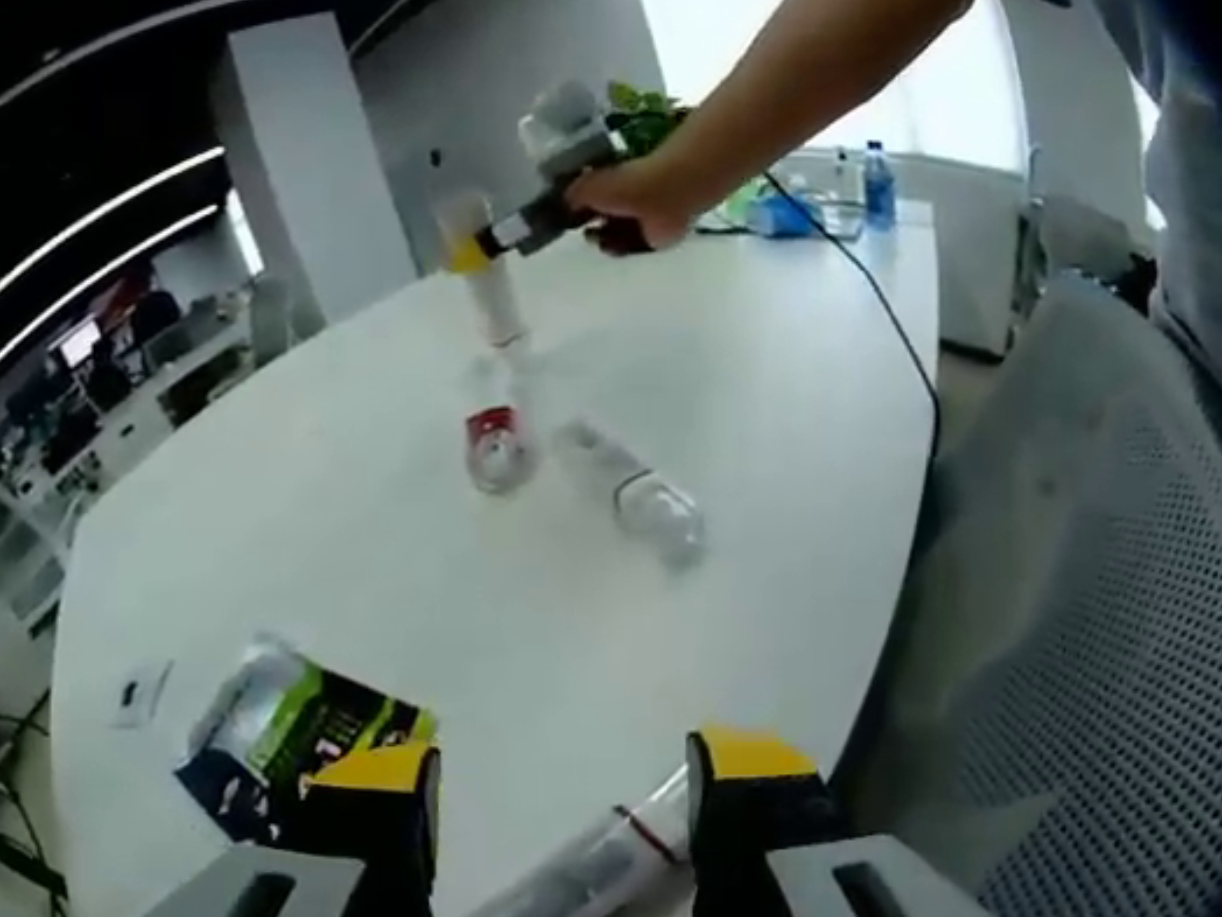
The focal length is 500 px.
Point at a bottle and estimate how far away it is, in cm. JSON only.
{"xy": [651, 512], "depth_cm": 24.8}
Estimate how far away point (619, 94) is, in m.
0.809
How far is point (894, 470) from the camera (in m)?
0.258
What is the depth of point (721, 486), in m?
0.285
